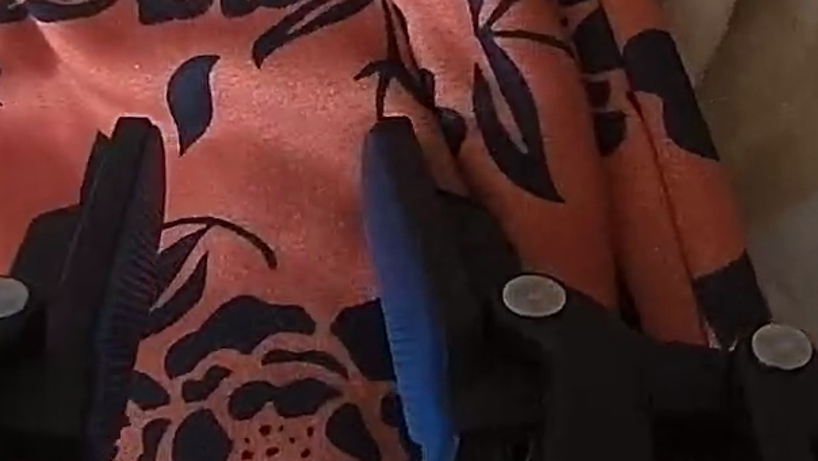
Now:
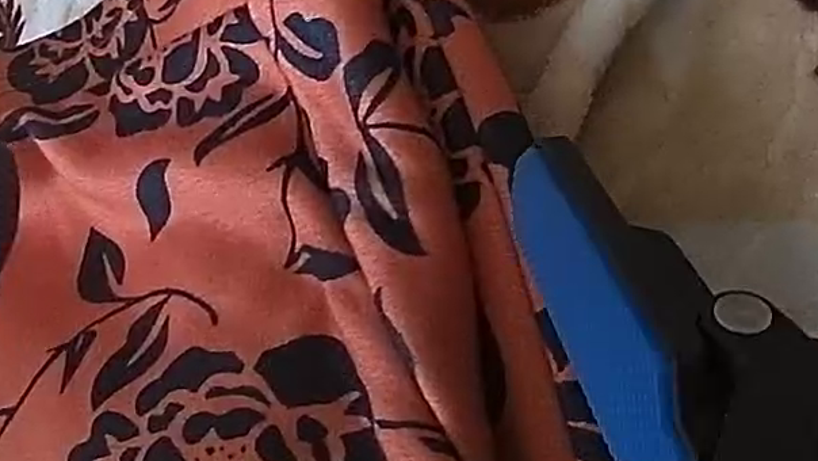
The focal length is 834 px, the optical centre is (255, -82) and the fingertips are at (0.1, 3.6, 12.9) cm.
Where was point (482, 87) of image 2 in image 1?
out of view
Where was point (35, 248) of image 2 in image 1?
[23, 152]
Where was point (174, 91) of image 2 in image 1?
out of view
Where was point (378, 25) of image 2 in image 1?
out of view
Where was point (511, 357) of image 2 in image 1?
[661, 332]
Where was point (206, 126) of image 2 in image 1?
[263, 19]
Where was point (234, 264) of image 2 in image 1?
[301, 194]
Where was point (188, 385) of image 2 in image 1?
[238, 345]
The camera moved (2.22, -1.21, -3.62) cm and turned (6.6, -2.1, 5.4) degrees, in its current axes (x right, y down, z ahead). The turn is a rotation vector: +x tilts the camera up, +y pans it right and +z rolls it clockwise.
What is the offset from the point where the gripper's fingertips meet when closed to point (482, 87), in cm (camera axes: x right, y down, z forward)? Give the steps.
Same point in image 1: out of view, so can't triangulate
Estimated depth ≈ 15.8 cm
Right of the camera ≈ 4.5 cm
Down from the camera ≈ 3.3 cm
Offset = (right, down, depth) − fingertips = (4.5, 3.3, 15.8) − (0.1, 3.6, 12.9) = (4.4, -0.3, 2.9) cm
Would closing now pinch that exact spot? no
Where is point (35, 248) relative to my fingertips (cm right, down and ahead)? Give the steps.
Same point in image 1: (23, 152)
Lens distortion: too large to triangulate
Estimated depth ≈ 22.6 cm
Right of the camera ≈ -6.5 cm
Down from the camera ≈ 9.7 cm
Offset = (right, down, depth) − fingertips = (-6.5, 9.7, 22.6) − (0.1, 3.6, 12.9) = (-6.6, 6.1, 9.7) cm
Would closing now pinch that exact spot? no
